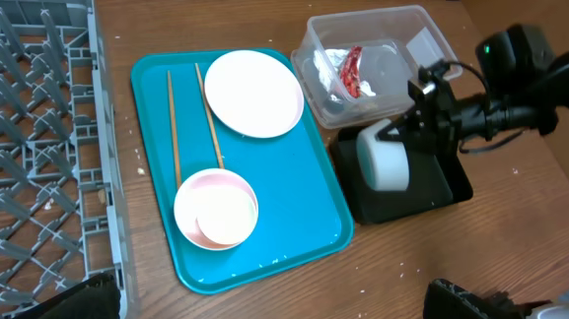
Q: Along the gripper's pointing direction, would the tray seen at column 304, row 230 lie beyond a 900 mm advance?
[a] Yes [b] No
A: [b]
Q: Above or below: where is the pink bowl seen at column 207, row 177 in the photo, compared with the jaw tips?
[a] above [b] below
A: [a]
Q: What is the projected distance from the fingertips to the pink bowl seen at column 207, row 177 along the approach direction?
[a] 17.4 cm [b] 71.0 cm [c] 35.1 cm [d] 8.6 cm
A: [c]
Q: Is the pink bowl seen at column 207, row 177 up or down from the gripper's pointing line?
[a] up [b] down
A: [b]
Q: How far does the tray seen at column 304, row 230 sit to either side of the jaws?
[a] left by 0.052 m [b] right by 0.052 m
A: [b]
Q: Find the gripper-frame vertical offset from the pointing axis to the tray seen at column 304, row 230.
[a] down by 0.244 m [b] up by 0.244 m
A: [a]
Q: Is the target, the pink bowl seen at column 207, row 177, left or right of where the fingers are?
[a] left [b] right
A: [a]
